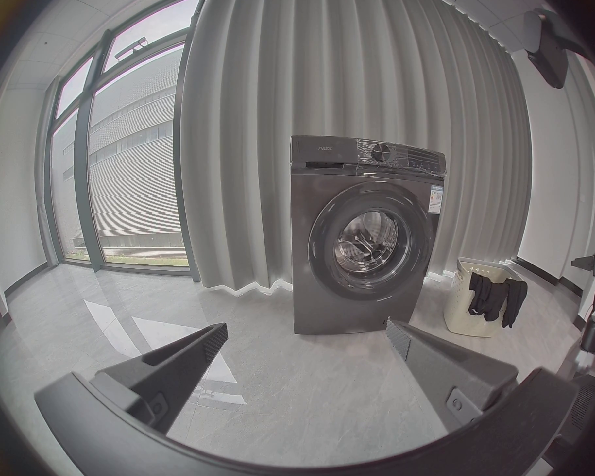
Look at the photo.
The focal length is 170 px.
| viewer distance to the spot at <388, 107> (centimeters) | 78.9 |
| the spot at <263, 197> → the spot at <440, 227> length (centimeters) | 124.2 |
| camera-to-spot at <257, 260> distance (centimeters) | 107.2 |
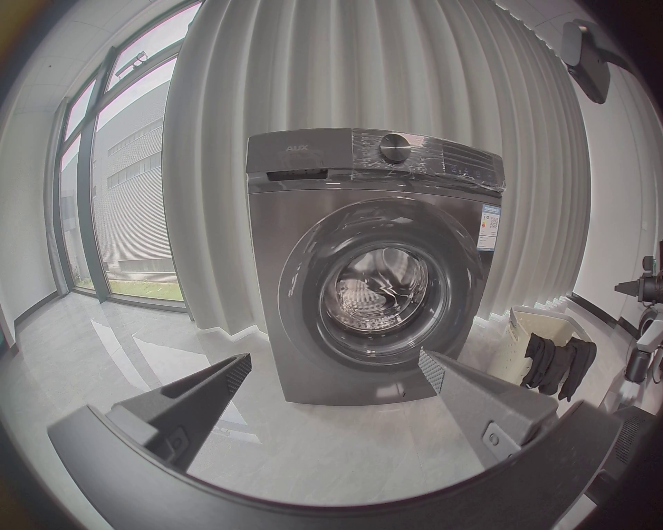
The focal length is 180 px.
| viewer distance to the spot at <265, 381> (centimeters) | 66.7 |
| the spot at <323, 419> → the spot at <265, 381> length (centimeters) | 30.2 |
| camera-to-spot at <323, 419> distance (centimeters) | 51.6 |
